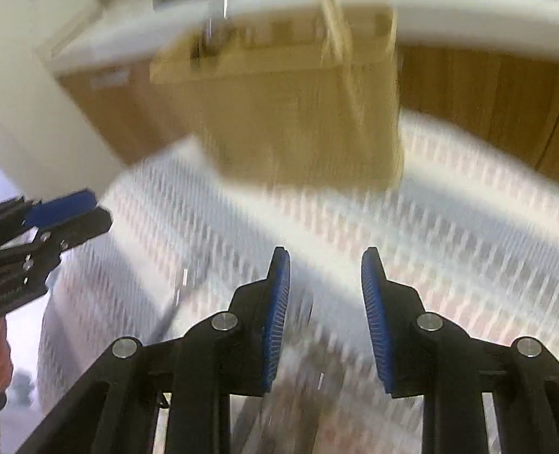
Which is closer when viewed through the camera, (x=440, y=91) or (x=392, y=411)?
(x=392, y=411)

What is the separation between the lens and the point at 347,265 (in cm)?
26.2

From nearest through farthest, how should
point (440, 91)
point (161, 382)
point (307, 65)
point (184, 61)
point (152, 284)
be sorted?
point (161, 382) < point (307, 65) < point (184, 61) < point (152, 284) < point (440, 91)

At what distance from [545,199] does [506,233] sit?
0.179ft

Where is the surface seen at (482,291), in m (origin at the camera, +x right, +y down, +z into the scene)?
(0.148, 0.054, 0.212)

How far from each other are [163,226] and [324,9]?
26.5cm

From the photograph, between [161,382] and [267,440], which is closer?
[161,382]

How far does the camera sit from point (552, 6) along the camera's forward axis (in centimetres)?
20.8

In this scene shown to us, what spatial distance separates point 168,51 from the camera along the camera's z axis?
0.808 feet

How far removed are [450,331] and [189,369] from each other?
0.063 meters

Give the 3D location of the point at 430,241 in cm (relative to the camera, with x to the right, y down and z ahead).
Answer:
(12.0, 1.4, 24.6)

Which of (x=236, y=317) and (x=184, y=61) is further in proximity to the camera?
(x=184, y=61)

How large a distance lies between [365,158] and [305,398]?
19.0cm

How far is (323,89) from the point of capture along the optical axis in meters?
0.199

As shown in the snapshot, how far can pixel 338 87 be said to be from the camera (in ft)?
0.637

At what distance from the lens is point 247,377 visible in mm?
72

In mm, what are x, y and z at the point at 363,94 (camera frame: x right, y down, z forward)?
(53, -84, 195)

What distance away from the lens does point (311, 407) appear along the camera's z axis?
216mm

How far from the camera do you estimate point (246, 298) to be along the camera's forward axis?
97 mm

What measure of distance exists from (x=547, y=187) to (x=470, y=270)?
0.385 feet

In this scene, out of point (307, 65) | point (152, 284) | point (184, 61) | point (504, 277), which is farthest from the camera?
point (152, 284)

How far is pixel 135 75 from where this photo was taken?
0.533m

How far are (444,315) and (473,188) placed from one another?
11.6 cm
